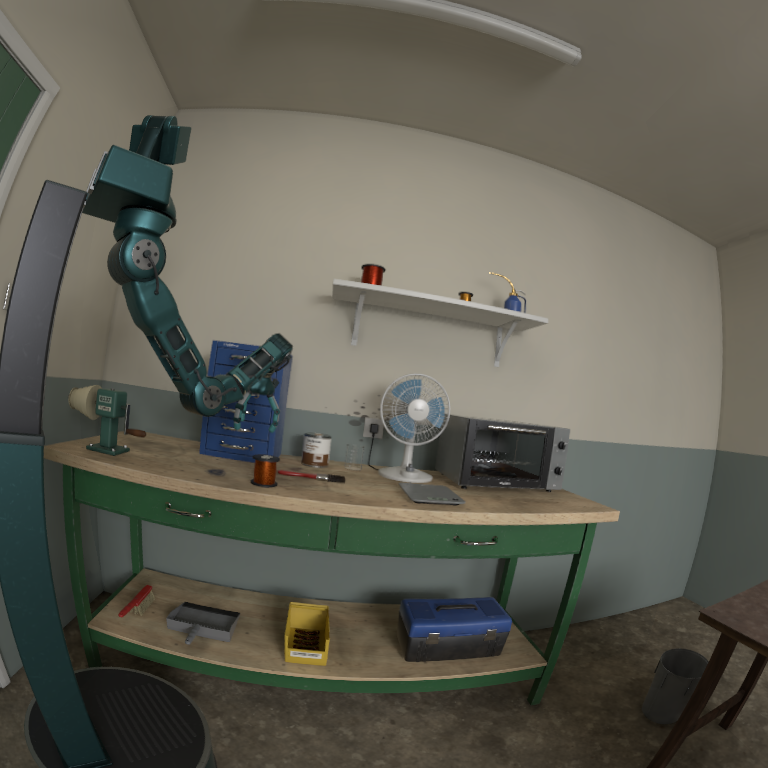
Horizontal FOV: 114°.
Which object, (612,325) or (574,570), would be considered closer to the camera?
(574,570)

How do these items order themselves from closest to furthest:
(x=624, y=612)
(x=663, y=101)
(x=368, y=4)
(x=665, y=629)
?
(x=368, y=4), (x=663, y=101), (x=665, y=629), (x=624, y=612)

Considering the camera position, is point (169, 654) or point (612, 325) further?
point (612, 325)

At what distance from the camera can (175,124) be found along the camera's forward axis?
2.081 feet

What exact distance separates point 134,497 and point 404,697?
125.7cm

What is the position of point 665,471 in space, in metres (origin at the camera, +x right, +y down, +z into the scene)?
(1.721, 0.535, 1.895)

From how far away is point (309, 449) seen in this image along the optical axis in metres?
1.422

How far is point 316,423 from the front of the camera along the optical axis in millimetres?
1622

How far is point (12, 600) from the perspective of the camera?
1.195 feet

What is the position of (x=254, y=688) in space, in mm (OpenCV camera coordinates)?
(-501, 1179, 1118)

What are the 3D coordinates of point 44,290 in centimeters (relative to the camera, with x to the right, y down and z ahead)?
(-54.3, -15.0, 43.9)

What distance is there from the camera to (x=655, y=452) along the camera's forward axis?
188.2 centimetres

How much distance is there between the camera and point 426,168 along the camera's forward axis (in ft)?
5.641

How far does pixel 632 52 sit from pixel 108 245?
231.6 cm

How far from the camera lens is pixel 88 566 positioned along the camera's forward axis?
1329mm

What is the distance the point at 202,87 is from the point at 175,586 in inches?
93.42

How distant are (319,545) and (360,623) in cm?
65.4

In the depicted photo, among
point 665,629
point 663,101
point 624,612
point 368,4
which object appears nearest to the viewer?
point 368,4

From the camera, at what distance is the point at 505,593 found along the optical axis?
1.630m

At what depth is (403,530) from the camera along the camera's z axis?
106.2 centimetres

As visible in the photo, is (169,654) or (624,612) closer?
(169,654)

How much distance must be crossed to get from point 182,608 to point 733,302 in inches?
143.53

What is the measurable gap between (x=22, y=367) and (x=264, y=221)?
1.384 m
